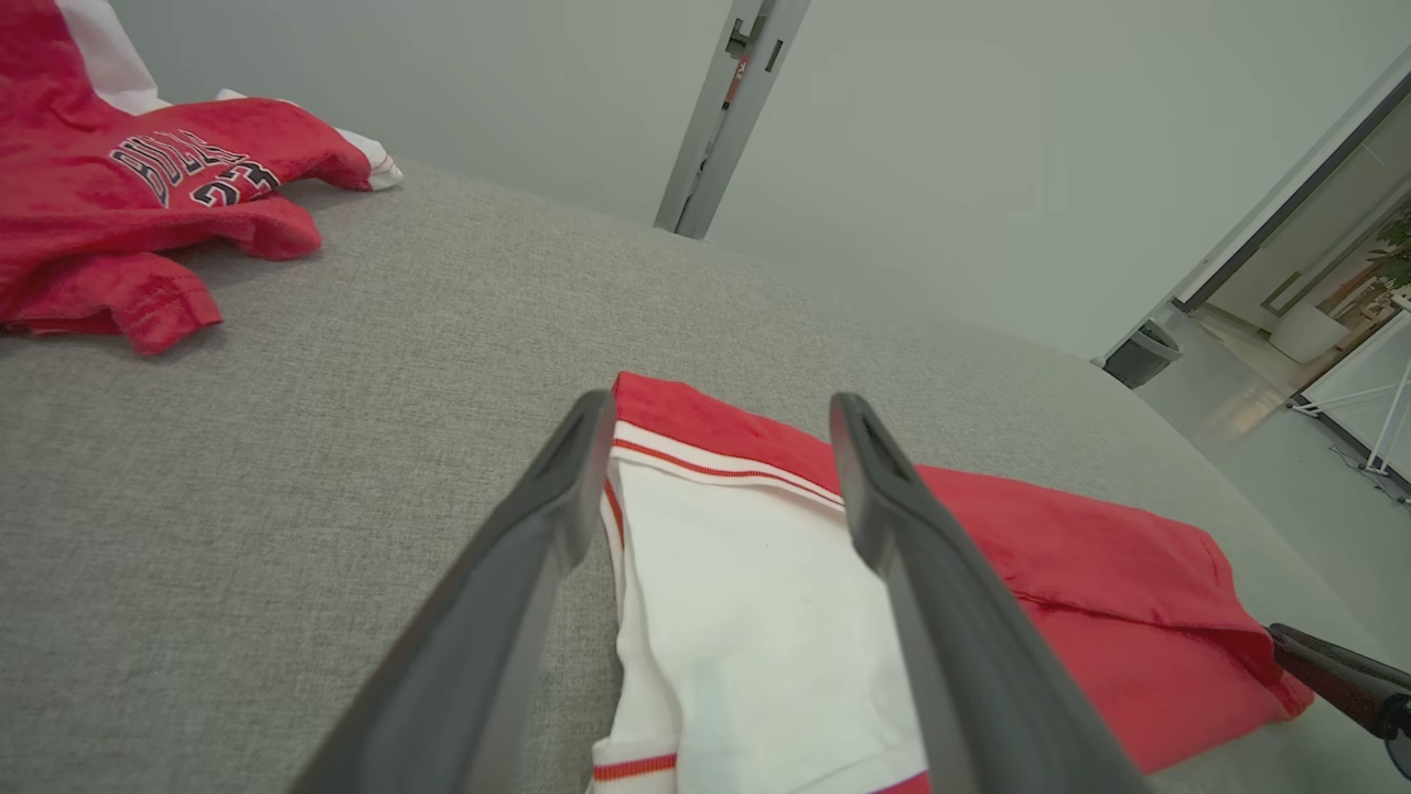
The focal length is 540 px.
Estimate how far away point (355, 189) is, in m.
0.297
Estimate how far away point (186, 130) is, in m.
0.232
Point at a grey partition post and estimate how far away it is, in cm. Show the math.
Location: (718, 128)
Edge pixels: (698, 99), (754, 122)
Size in pixels = √((754 − 698)² + (122 − 99)²) = 61 px
Actual size ≈ 7.4 cm
Depth = focal length × actual size ÷ size in pixels = 540 × 7.4 ÷ 61 = 65.5 cm
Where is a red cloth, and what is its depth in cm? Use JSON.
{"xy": [129, 185], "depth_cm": 18.7}
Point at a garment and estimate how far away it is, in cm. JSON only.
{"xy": [766, 693], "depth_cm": 16.8}
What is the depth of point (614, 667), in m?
0.170
